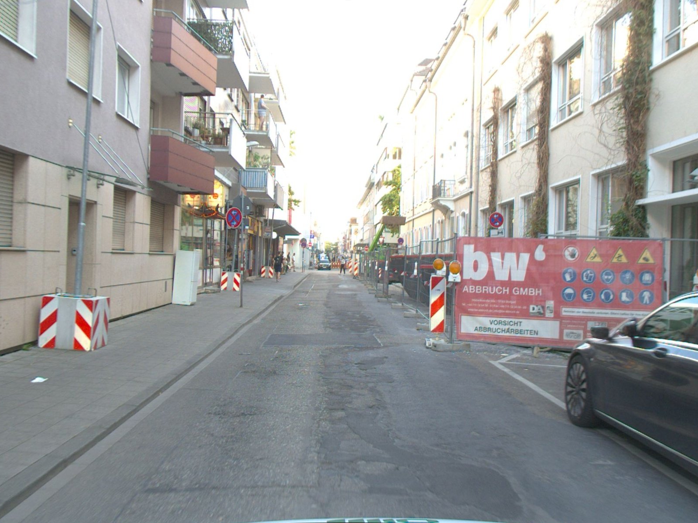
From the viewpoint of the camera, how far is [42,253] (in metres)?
10.9

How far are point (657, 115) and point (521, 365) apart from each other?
759cm

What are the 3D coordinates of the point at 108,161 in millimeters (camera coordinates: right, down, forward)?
(-4766, -1891, 13948)

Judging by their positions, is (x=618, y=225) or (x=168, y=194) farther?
(x=168, y=194)

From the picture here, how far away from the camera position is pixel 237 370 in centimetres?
1015

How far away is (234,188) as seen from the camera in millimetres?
32051

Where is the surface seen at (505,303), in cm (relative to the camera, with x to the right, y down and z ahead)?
(274, 69, 1236)

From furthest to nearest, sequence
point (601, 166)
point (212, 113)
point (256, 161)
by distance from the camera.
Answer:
point (256, 161), point (212, 113), point (601, 166)

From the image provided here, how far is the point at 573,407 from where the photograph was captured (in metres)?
7.10

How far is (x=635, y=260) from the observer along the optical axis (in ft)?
38.5

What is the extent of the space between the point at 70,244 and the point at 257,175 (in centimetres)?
2210

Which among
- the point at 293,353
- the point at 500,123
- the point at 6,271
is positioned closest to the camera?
the point at 6,271

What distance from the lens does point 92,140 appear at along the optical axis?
42.4 ft

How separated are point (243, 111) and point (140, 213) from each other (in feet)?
64.5

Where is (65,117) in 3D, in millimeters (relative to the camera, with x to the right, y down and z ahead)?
(-4706, -2278, 11654)

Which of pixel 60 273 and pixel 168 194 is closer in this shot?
pixel 60 273

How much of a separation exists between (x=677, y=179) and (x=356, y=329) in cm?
786

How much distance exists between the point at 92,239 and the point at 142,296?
3.56 m

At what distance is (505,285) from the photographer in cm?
1235

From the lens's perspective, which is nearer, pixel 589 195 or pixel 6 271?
pixel 6 271

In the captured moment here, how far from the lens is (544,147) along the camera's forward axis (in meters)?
23.3

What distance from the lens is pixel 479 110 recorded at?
114 feet

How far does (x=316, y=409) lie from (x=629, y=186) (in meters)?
11.3
